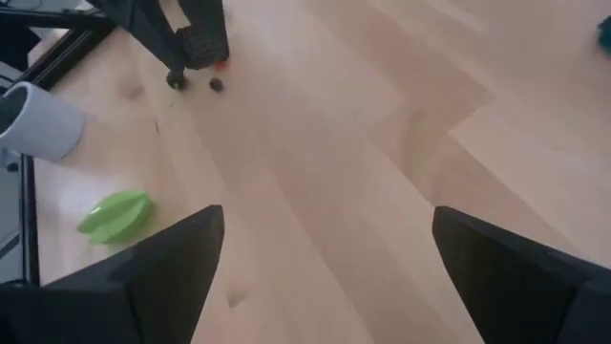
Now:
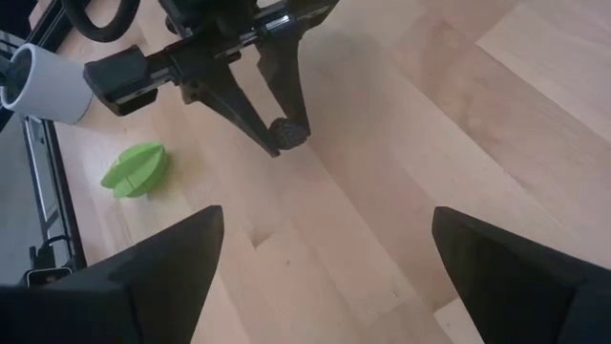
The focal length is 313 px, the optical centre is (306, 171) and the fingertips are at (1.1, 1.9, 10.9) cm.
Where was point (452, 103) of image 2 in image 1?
[425, 184]
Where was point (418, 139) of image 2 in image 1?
[394, 213]
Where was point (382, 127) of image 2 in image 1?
[361, 198]
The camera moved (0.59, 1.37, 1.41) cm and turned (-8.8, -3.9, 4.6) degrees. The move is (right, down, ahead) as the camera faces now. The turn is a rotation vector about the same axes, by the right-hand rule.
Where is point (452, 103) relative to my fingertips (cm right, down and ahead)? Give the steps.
Same point in image 1: (425, 184)
Lens distortion: small
Without the rotation = (425, 184) rotated by (8.8, 3.9, -4.6) degrees = (450, 125)
Disparity in y = 125 - 103 = 22 px
Pixels from centre = 125 - 171 = -46 px
Depth = (focal length * move down - pixels from centre * move ahead) / disparity = (313 * 1.37 - (-46) * 1.41) / 22 = (428.81 - (-64.86)) / 22 = 493.67 / 22 = 22.4 cm
Right of the camera = (x - centre x) * depth / focal length = (452 - 306) * 22.4 / 313 = 10.4 cm
Down from the camera = (y - centre y) * depth / focal length = (103 - 171) * 22.4 / 313 = -4.9 cm
Offset = (right, down, depth) - fingertips = (10.4, -4.9, 22.4) - (1.1, 1.9, 10.9) = (9.3, -6.8, 11.5) cm
Between the fingers? no
